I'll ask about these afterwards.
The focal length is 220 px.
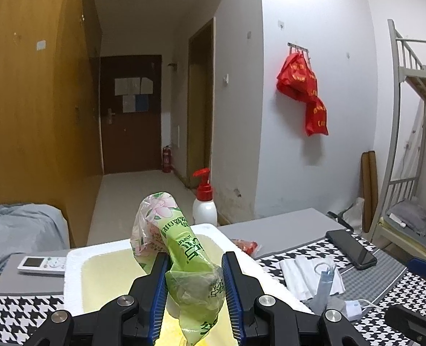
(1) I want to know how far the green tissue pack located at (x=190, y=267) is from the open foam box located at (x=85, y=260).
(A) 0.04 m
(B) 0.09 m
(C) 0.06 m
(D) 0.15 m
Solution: (D) 0.15 m
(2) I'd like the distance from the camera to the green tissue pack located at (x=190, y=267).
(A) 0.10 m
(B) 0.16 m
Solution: (A) 0.10 m
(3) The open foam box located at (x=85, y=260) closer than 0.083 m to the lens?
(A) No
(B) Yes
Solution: (A) No
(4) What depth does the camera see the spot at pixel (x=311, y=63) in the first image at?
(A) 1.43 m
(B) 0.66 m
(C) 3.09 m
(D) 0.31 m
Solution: (A) 1.43 m
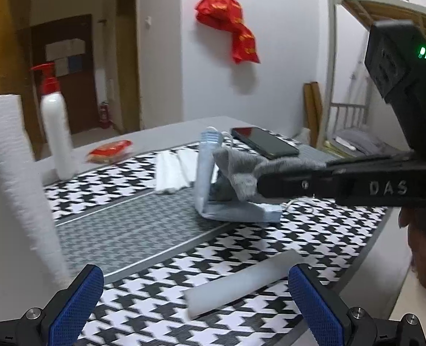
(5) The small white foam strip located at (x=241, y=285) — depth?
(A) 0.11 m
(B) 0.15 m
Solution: (B) 0.15 m
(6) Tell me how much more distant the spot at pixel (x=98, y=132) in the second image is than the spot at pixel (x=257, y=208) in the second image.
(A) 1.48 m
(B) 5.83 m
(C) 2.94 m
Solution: (C) 2.94 m
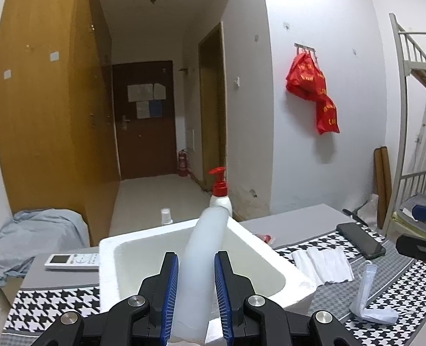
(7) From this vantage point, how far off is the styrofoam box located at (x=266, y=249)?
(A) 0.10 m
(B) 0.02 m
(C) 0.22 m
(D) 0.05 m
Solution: (C) 0.22 m
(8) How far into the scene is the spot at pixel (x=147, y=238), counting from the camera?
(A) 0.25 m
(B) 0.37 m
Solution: (A) 0.25 m
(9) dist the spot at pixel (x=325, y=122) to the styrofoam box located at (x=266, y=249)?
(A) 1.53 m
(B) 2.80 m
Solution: (A) 1.53 m
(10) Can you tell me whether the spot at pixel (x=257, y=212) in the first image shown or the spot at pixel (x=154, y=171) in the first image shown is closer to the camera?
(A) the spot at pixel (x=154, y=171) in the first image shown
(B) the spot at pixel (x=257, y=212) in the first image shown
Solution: (B) the spot at pixel (x=257, y=212) in the first image shown
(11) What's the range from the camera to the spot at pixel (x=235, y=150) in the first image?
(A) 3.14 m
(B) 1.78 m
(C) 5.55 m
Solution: (B) 1.78 m
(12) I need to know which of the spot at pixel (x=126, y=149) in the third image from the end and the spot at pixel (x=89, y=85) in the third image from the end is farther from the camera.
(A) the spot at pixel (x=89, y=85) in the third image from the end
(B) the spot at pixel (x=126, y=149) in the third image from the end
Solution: (B) the spot at pixel (x=126, y=149) in the third image from the end
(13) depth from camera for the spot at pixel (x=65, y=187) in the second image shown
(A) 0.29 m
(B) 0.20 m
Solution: (A) 0.29 m
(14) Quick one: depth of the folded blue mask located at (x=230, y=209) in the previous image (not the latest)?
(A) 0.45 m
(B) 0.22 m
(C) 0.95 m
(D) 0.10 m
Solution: (B) 0.22 m
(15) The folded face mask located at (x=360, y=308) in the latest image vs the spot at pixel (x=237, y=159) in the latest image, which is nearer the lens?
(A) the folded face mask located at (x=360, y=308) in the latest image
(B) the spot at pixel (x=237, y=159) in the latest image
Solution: (A) the folded face mask located at (x=360, y=308) in the latest image
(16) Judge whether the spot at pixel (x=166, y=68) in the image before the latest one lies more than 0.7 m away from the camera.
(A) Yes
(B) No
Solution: (A) Yes
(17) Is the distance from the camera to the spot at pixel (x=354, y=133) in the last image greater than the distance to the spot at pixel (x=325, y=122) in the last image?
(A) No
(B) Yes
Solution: (B) Yes
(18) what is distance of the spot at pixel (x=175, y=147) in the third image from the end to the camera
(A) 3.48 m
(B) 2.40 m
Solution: (A) 3.48 m
